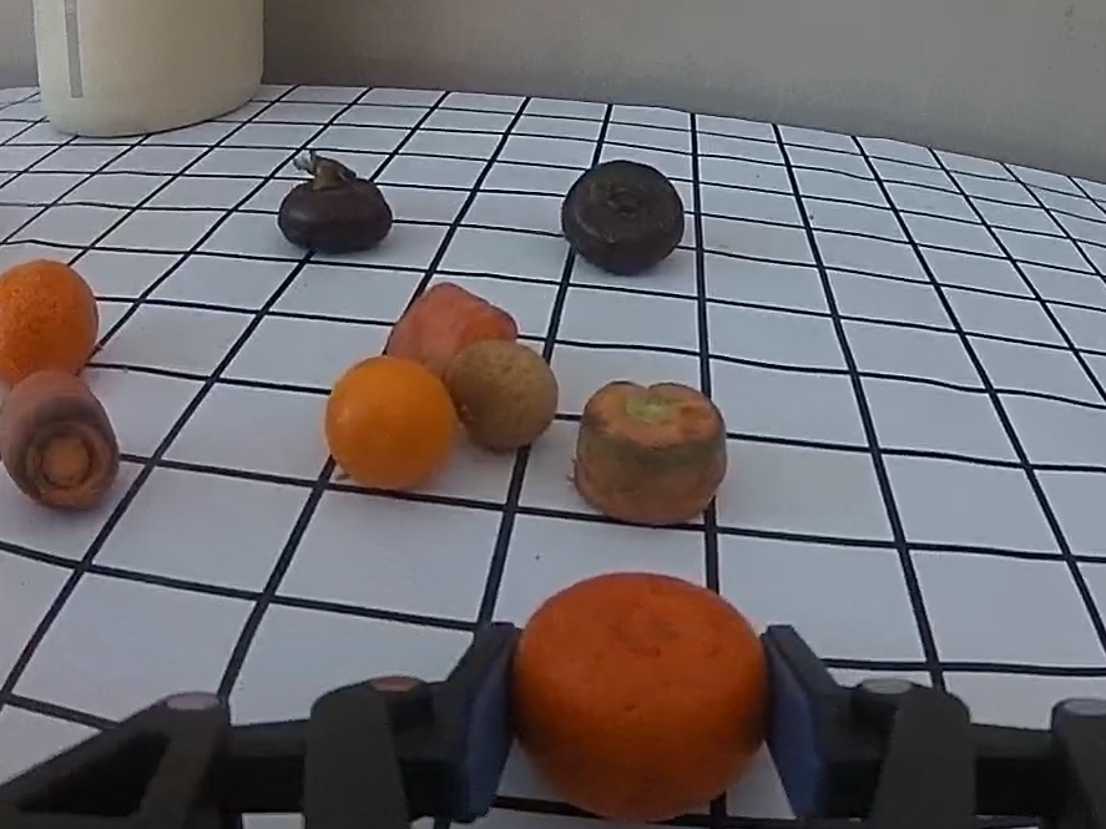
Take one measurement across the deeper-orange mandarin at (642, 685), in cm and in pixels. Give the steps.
Physical size ≈ 3.6 cm
Edge pixels: (642, 572), (642, 822)
Size in the image = 822 − 572 = 250 px
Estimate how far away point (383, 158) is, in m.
0.410
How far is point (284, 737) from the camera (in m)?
0.089
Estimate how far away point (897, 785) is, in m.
0.075
